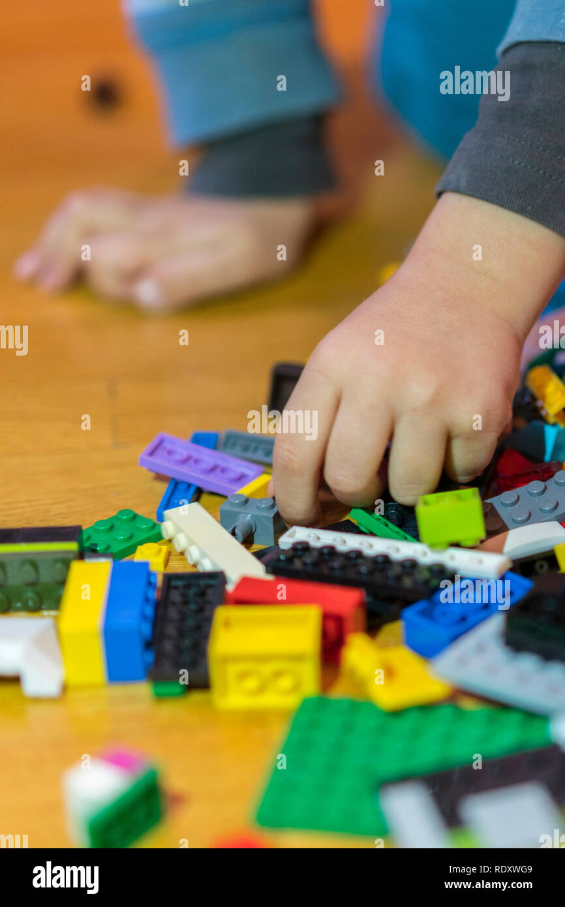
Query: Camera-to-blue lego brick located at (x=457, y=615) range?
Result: 13.6in.
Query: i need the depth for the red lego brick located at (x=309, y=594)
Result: 13.7in.
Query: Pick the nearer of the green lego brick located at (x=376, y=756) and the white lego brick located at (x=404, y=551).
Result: The green lego brick.
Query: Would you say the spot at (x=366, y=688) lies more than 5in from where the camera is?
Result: Yep.
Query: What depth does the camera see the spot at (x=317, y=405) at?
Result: 14.8in.
